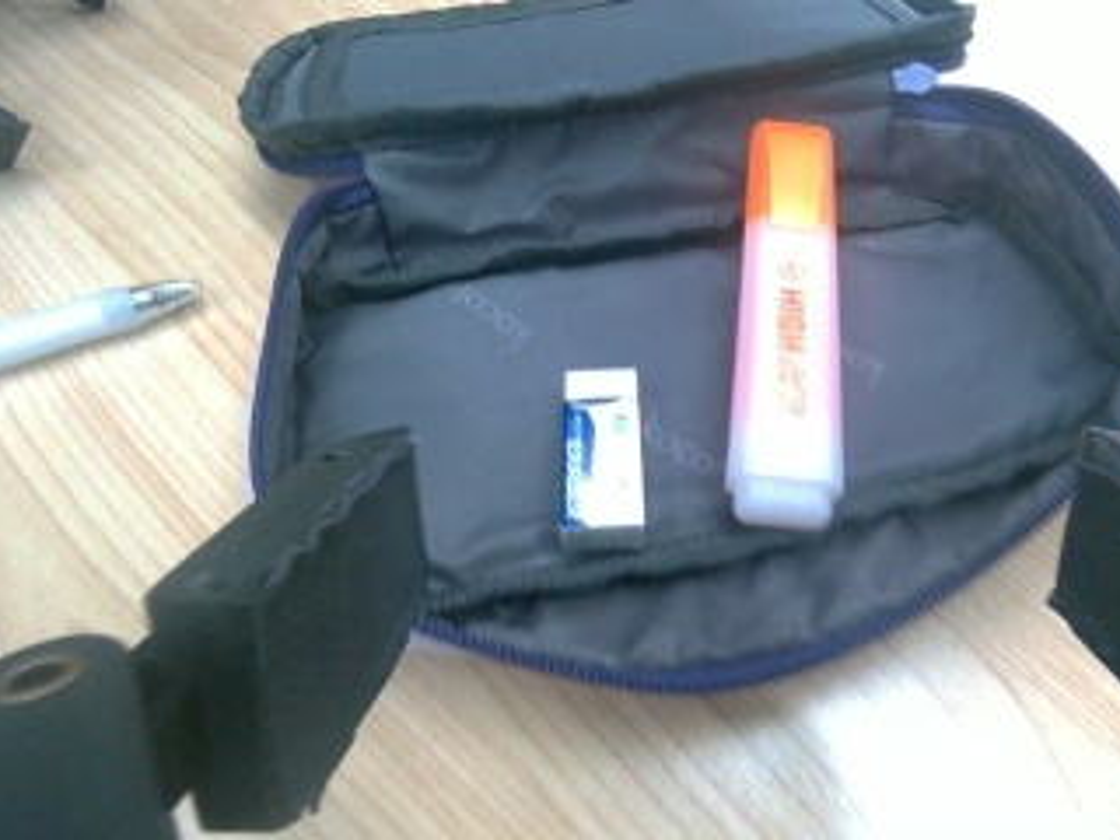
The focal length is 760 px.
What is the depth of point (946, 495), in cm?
17.2
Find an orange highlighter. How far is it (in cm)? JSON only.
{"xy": [789, 334], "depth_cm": 18.0}
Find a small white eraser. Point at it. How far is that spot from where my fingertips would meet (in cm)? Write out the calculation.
Where the fingertips would meet: pixel (734, 463), depth ≈ 11.2 cm
Small white eraser: pixel (603, 446), depth ≈ 17.0 cm
Ahead = object depth − fingertip depth = 17.0 − 11.2 = 5.8 cm
Right of the fingertips ≈ -2.4 cm
Down from the fingertips ≈ 0.0 cm
Distance = √(ahead² + right² + down²) = √(5.8² + (-2.4)² + 0.0²) = 6.3 cm
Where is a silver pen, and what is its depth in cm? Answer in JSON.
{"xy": [57, 327], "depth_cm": 19.5}
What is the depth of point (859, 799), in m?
0.15
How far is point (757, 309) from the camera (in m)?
0.18
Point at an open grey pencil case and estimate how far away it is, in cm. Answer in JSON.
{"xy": [512, 211], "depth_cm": 21.6}
